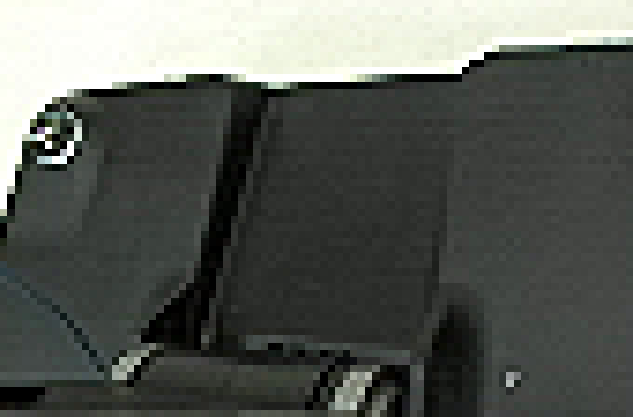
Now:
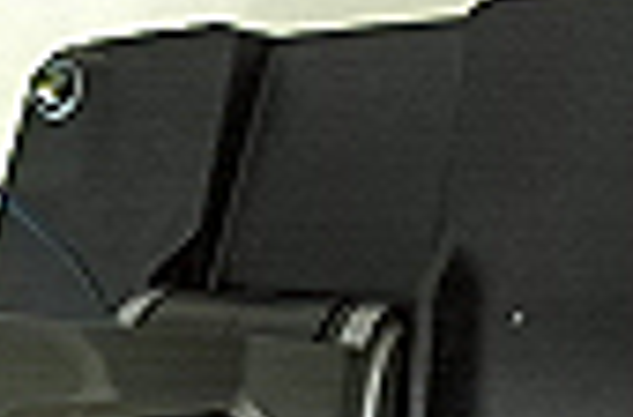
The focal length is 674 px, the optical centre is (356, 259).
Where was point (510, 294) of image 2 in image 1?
[504, 354]
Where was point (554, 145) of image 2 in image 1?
[548, 206]
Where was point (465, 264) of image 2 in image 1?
[459, 323]
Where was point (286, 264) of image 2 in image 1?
[280, 318]
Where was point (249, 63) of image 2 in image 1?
[247, 115]
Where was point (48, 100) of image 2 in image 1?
[47, 145]
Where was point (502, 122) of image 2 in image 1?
[496, 183]
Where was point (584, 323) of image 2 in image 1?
[578, 387]
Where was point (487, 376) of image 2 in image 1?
out of view
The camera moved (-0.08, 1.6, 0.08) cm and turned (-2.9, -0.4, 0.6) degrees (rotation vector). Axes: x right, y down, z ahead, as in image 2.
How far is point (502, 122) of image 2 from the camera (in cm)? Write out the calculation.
Same point in image 1: (496, 183)
Lens distortion: small
With the camera's turn undone = (496, 183) rotated by (2.9, 0.4, -0.6) degrees = (501, 147)
Disparity in y = 147 − 122 = 25 px
Pixels from centre = 147 − 259 = -112 px
Depth = (focal length × move down − pixels from centre × move ahead) / disparity = (674 × 1.6 − (-112) × 0.08) / 25 = (1078.4 − (-8.96)) / 25 = 1087.36 / 25 = 43.5 cm
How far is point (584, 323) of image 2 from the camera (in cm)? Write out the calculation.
Same point in image 1: (578, 387)
Lens distortion: small
With the camera's turn undone = (578, 387) rotated by (2.9, 0.4, -0.6) degrees = (583, 350)
Disparity in y = 350 − 323 = 27 px
Pixels from centre = 350 − 259 = 91 px
Depth = (focal length × move down − pixels from centre × move ahead) / disparity = (674 × 1.6 − 91 × 0.08) / 27 = (1078.4 − 7.28) / 27 = 1071.12 / 27 = 39.7 cm
